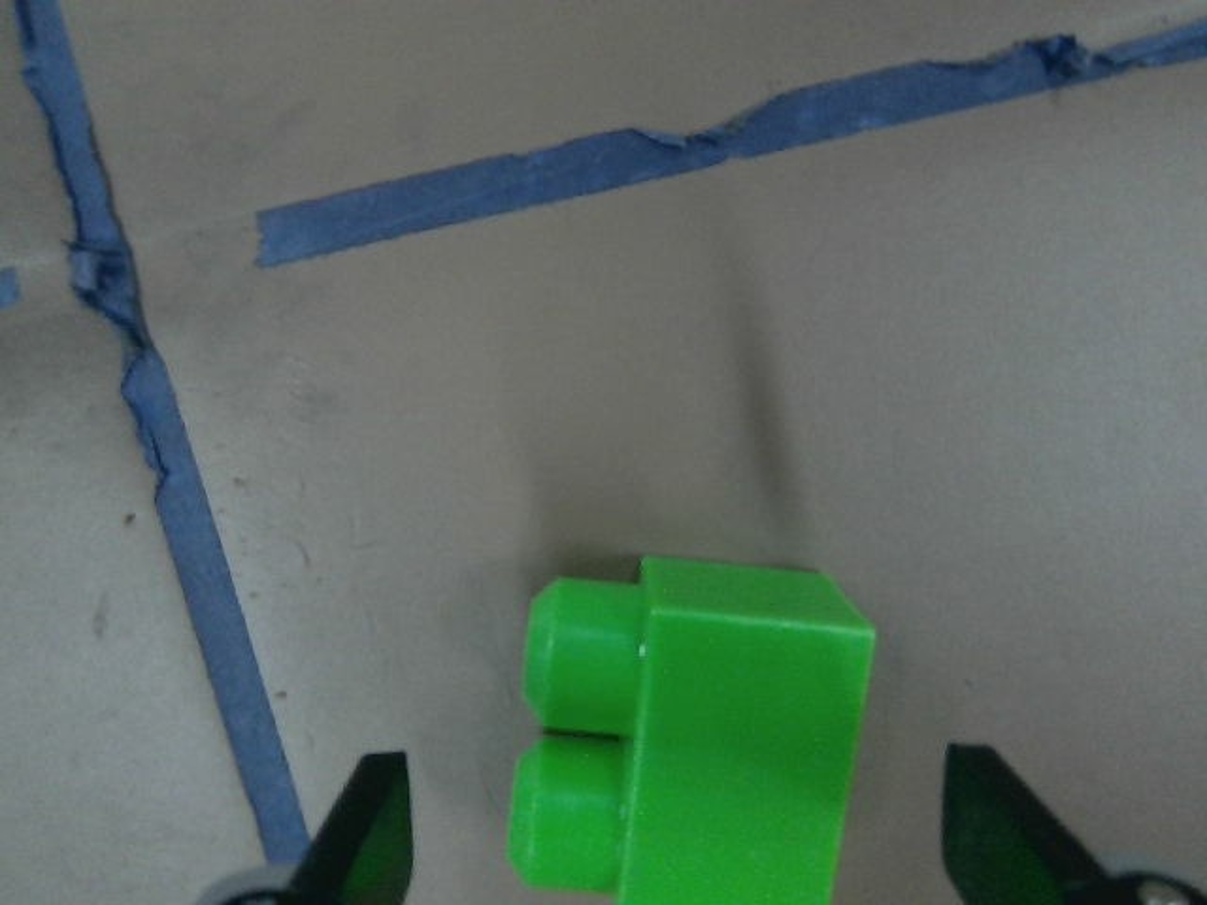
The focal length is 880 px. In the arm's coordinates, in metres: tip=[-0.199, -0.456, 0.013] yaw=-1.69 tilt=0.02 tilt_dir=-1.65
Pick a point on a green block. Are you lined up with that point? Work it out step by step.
Green block: at (706, 683)
Going straight down, the gripper lands at: (671, 768)
Gap right in the picture ~ 0.006 m
Gap up in the picture ~ 0.021 m
Picture right, in the arm's axes = (cos(yaw), sin(yaw)) = (cos(-1.69), sin(-1.69)) = (-0.119, -0.993)
Picture up, in the arm's axes = (-sin(yaw), cos(yaw)) = (0.993, -0.119)
Move = gap right * picture right + gap up * picture up = 0.006 * (-0.119, -0.993) + 0.021 * (0.993, -0.119) = (0.020, -0.008) m
New position = tip + move = (-0.199, -0.456) + (0.020, -0.008) = (-0.179, -0.464) m
Length of the move = sqrt(0.020**2 + (-0.008)**2) = 0.022 m
Lined up (within 0.02 m)? 0.022 >= 0.02, so no
